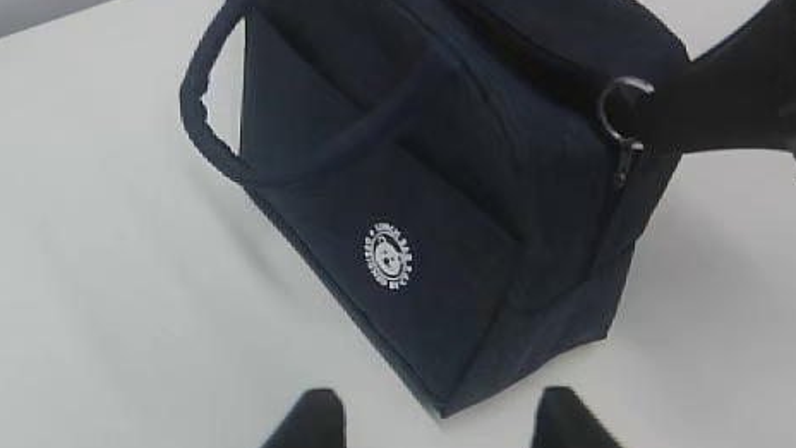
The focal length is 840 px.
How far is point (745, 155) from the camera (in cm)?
58.7
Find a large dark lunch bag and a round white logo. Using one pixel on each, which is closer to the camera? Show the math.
Large dark lunch bag: pixel (434, 55), depth ≈ 33.3 cm
Round white logo: pixel (390, 254), depth ≈ 40.9 cm
Depths: 33.3 < 40.9
Answer: large dark lunch bag
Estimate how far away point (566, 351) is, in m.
0.465
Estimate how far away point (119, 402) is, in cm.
43.4
